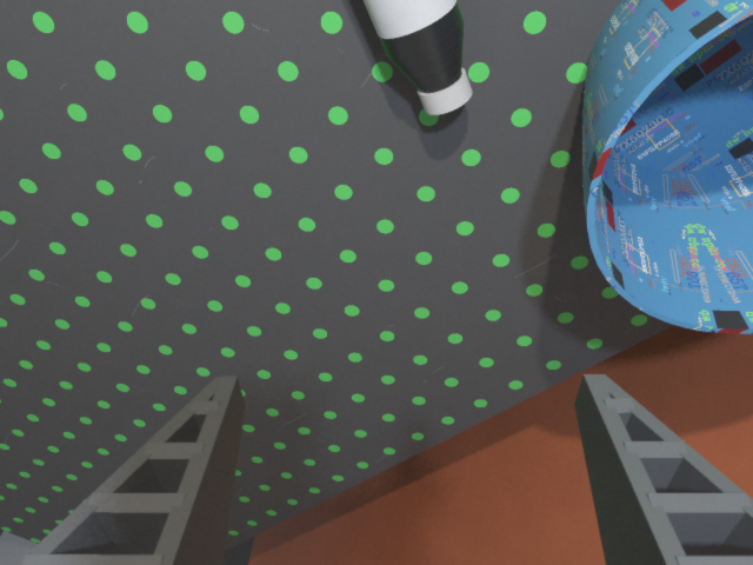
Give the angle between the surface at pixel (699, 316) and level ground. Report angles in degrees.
~84°
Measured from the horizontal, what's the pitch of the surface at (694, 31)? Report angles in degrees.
~84°
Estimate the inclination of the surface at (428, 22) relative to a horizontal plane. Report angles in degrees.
~20°
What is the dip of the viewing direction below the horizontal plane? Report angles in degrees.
~48°
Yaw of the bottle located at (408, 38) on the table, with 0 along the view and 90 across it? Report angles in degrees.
~28°
